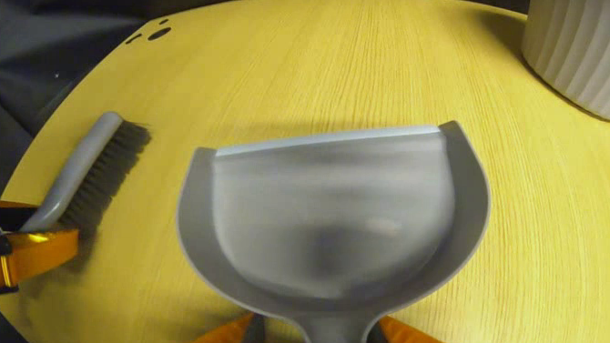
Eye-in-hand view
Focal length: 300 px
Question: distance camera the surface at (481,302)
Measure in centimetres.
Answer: 15.1 centimetres from the camera.

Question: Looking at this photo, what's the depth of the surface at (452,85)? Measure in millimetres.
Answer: It's roughly 265 millimetres from the lens.

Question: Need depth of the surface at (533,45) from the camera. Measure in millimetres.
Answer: Approximately 239 millimetres.

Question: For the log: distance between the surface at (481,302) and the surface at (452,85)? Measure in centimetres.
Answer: ~23.4 centimetres

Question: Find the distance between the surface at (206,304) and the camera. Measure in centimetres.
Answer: Around 18.5 centimetres.

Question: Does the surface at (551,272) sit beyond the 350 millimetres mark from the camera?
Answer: No

